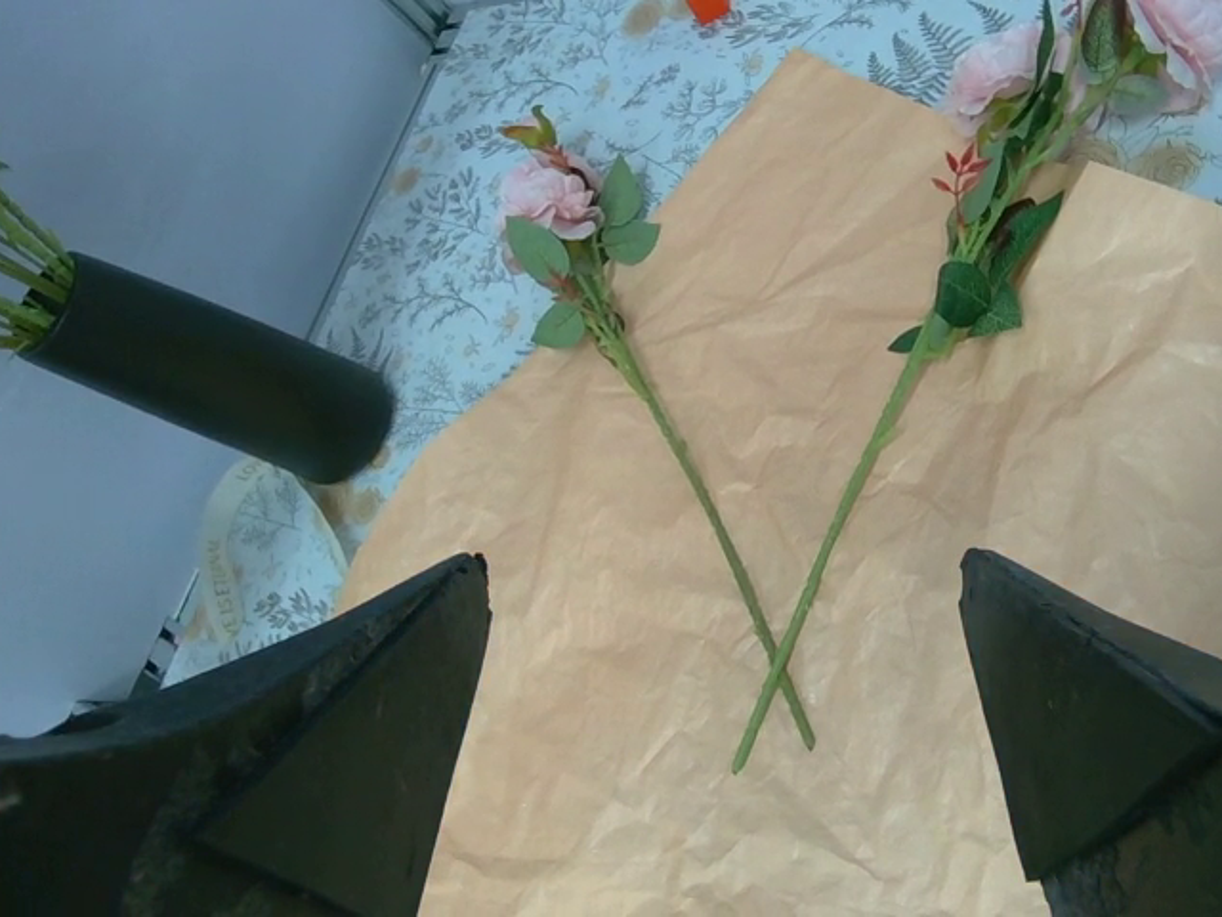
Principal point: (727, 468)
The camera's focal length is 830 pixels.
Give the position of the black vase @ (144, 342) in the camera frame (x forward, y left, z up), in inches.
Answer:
(19.3, 13.8, 3.0)
